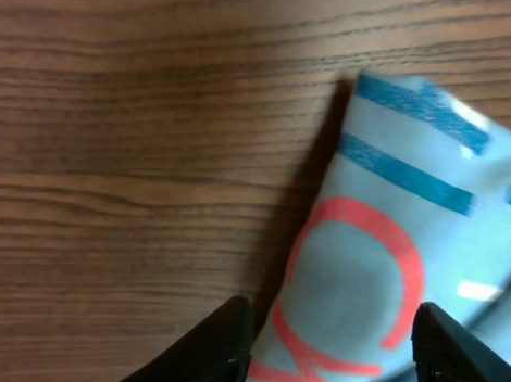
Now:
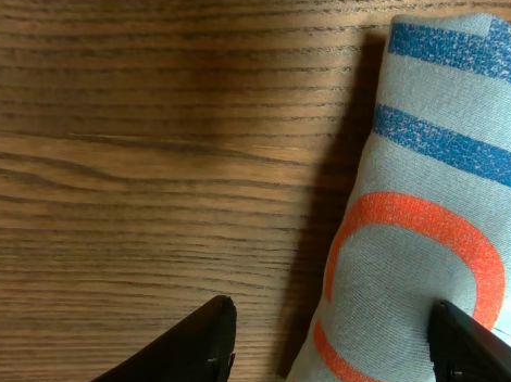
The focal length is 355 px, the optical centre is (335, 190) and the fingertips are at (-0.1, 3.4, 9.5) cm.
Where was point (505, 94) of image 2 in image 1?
[428, 134]
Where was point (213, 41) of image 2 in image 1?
[219, 97]
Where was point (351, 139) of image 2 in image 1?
[315, 167]
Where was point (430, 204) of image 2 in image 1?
[371, 209]
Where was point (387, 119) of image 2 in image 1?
[347, 143]
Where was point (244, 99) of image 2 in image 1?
[242, 139]
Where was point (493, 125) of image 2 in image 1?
[420, 155]
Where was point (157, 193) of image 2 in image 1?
[173, 216]
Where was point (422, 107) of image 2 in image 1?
[372, 137]
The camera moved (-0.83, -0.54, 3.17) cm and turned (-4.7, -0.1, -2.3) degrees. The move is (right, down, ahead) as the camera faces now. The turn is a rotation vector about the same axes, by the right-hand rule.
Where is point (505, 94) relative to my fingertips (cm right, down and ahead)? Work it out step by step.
Match in image 1: (428, 134)
Lens distortion: small
Without the rotation = (428, 134) rotated by (4.7, 0.1, 2.3) degrees = (433, 108)
Shift in x = 433 − 505 = -72 px
Pixels from centre = 433 − 335 = 98 px
Depth = (focal length × move right − pixels from centre × move ahead) ÷ shift = (355 × (-0.83) − 98 × 3.17) ÷ (-72) = (-294.65 − 310.66) ÷ (-72) = -605.31 ÷ (-72) = 8.4 cm
Right of the camera = (x − centre x) × depth ÷ focal length = (505 − 335) × 8.4 ÷ 355 = 4.0 cm
Down from the camera = (y − centre y) × depth ÷ focal length = (94 − 190) × 8.4 ÷ 355 = -2.3 cm
Offset = (right, down, depth) − fingertips = (4.0, -2.3, 8.4) − (-0.1, 3.4, 9.5) = (4.1, -5.7, -1.1) cm
Between the fingers? no
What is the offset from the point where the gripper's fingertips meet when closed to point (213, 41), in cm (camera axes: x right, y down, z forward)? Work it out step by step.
Match in image 1: (219, 97)
Lens distortion: small
Without the rotation = (219, 97) rotated by (4.7, 0.1, 2.3) degrees = (221, 60)
Shift in y = 60 − 41 = 19 px
Pixels from centre = 60 − 190 = -130 px
Depth = (focal length × move down − pixels from centre × move ahead) ÷ shift = (355 × (-0.54) − (-130) × 3.17) ÷ 19 = (-191.7 − (-412.1)) ÷ 19 = 220.4 ÷ 19 = 11.6 cm
Right of the camera = (x − centre x) × depth ÷ focal length = (213 − 335) × 11.6 ÷ 355 = -4.0 cm
Down from the camera = (y − centre y) × depth ÷ focal length = (41 − 190) × 11.6 ÷ 355 = -4.9 cm
Offset = (right, down, depth) − fingertips = (-4.0, -4.9, 11.6) − (-0.1, 3.4, 9.5) = (-3.9, -8.3, 2.1) cm
Between the fingers? no
